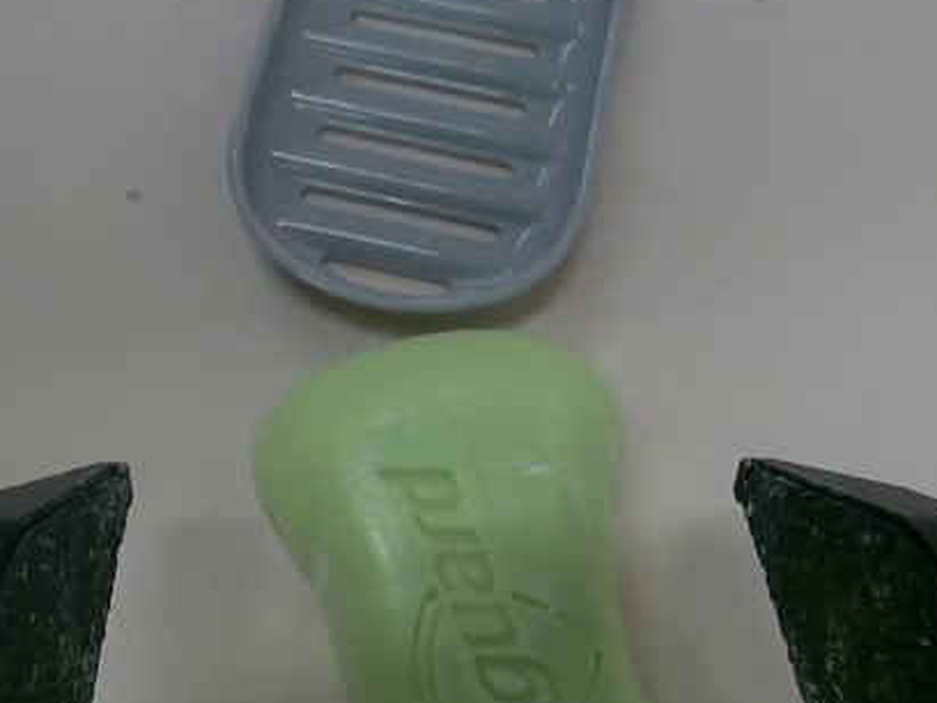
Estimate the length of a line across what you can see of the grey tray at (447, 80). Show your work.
Actual size ≈ 5.6 cm
Edges: (263, 47), (604, 109)
Size in pixels = √((604 − 263)² + (109 − 47)²) = 347 px
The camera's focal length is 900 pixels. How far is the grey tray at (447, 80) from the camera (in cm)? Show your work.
Depth = focal length × actual size ÷ size in pixels = 900 × 5.6 ÷ 347 = 14.5 cm
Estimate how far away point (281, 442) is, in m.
0.116
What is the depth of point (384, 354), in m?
0.120
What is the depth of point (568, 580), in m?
0.101
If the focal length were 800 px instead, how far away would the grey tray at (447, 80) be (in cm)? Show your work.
Depth = focal length × actual size ÷ size in pixels = 800 × 5.6 ÷ 347 = 12.9 cm
